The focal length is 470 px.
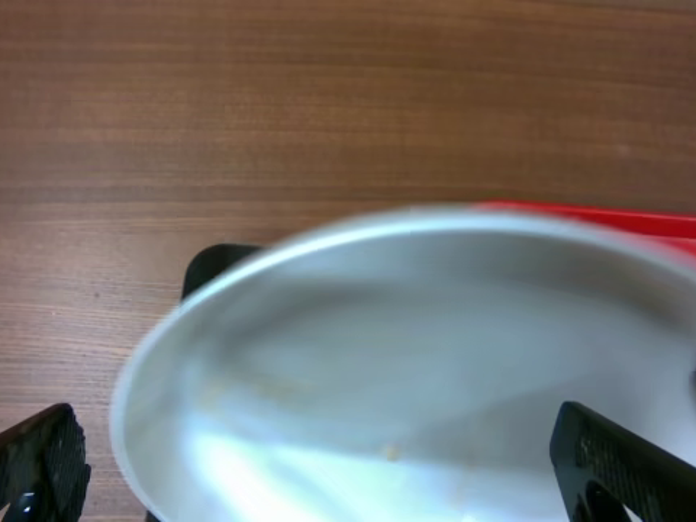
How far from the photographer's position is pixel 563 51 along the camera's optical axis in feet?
1.518

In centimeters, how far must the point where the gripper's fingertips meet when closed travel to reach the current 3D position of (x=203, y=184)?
31.9

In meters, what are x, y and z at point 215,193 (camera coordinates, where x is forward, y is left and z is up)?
(0.376, 0.108, 0.055)

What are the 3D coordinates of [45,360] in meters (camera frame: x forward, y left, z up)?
(0.318, 0.214, -0.070)

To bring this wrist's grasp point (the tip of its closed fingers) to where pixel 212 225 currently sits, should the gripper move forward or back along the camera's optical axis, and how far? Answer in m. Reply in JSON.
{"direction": "forward", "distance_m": 0.271}

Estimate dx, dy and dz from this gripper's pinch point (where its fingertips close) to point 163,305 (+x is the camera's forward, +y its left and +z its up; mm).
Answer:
(245, 130, 1)

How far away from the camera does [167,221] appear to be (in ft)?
1.194

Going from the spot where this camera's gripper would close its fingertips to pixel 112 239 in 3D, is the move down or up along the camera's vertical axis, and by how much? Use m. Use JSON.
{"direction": "up", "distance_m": 0.050}

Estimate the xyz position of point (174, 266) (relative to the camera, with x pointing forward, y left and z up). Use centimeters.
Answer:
(35.1, 13.2, -0.4)

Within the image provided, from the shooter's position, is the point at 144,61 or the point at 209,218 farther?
the point at 144,61

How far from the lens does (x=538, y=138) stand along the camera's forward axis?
42.3 centimetres

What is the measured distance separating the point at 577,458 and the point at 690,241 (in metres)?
0.391

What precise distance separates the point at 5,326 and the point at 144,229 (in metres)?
0.120

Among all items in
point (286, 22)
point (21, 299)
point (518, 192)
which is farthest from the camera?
point (286, 22)

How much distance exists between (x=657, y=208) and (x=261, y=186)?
33.2 cm

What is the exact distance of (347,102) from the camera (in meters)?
0.420

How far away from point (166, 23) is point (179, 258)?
241 mm

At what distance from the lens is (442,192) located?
0.396 m

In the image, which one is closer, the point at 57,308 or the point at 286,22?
the point at 57,308

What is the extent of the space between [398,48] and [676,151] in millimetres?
265

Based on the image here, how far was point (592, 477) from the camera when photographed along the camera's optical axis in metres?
0.084

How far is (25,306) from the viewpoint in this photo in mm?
330

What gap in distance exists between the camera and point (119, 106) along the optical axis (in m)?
0.398

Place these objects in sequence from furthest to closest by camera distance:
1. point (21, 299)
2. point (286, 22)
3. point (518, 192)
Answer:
point (286, 22)
point (518, 192)
point (21, 299)

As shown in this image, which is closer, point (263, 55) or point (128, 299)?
point (128, 299)

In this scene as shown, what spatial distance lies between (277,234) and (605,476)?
31.0cm

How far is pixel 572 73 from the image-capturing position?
1.489 feet
